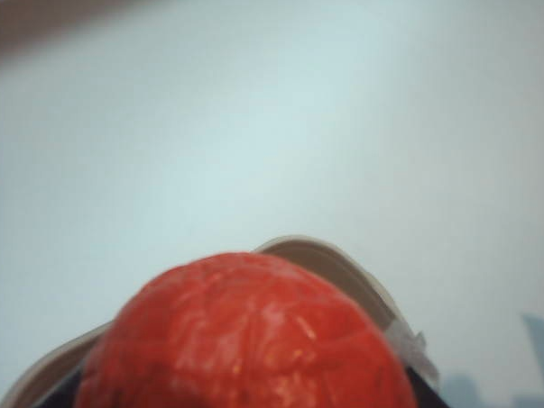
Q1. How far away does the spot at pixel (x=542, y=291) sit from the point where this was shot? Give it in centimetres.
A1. Roughly 31.1 cm.

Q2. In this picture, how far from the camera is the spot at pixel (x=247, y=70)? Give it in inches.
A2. Maybe 15.8 in.

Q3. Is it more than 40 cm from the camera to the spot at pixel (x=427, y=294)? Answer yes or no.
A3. no

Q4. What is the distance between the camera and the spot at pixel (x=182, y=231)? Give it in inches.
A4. Close to 11.0 in.

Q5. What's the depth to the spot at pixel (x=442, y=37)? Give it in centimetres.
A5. Looks like 52.8 cm.

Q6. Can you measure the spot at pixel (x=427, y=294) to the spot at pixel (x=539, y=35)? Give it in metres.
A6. Around 0.529 m, point to point.

